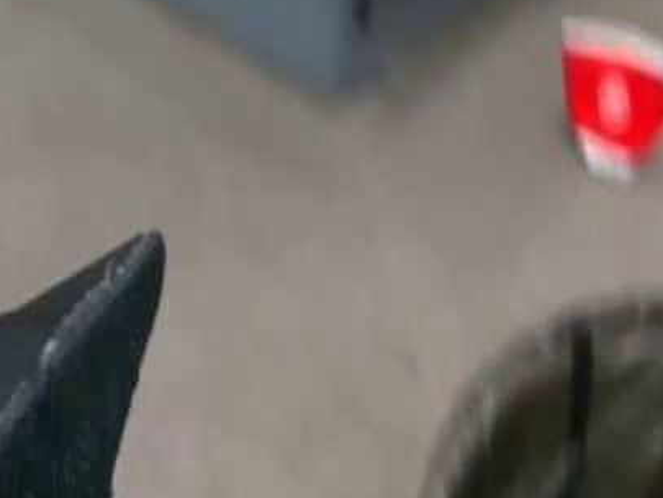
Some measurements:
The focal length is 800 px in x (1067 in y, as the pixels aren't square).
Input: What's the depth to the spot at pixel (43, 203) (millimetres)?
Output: Roughly 740 mm.
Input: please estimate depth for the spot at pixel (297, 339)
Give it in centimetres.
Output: Roughly 67.0 cm.
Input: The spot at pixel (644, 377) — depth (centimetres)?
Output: Roughly 33.2 cm.
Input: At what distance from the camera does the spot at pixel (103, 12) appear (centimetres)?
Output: Roughly 97.7 cm.
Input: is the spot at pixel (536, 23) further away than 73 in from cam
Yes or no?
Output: No.
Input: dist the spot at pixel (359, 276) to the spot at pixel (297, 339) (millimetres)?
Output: Roughly 92 mm.
